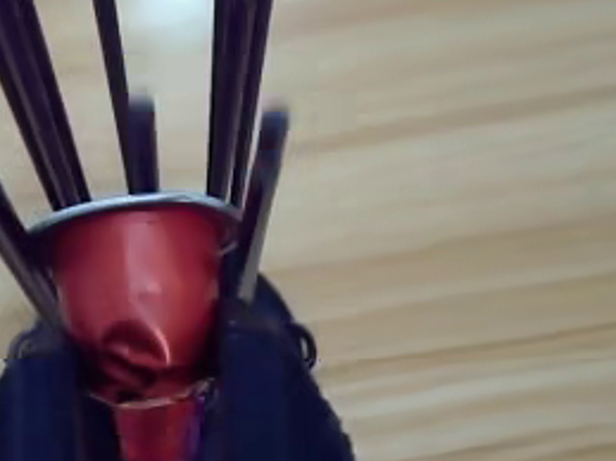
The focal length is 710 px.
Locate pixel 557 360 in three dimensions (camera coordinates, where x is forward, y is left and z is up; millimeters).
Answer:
(298, -95, -52)

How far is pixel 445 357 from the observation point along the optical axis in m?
0.291

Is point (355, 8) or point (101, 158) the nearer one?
point (101, 158)

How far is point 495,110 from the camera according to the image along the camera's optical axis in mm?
339

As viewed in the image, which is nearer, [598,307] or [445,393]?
[445,393]

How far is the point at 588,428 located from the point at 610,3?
0.634 feet

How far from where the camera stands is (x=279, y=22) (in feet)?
1.124

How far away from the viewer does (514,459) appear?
0.279 metres

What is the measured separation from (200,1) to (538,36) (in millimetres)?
149

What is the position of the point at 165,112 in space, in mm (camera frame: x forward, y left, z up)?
(317, 62, 52)

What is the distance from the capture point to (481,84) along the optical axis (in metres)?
0.344

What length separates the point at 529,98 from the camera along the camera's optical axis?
1.128 feet

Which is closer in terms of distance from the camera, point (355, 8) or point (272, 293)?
point (272, 293)

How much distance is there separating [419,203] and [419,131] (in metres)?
0.033

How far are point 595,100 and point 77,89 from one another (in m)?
0.223

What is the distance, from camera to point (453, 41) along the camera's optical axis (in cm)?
35.1

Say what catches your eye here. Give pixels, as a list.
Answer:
- red capsule (136, 305)

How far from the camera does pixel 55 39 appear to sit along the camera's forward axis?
0.324 metres
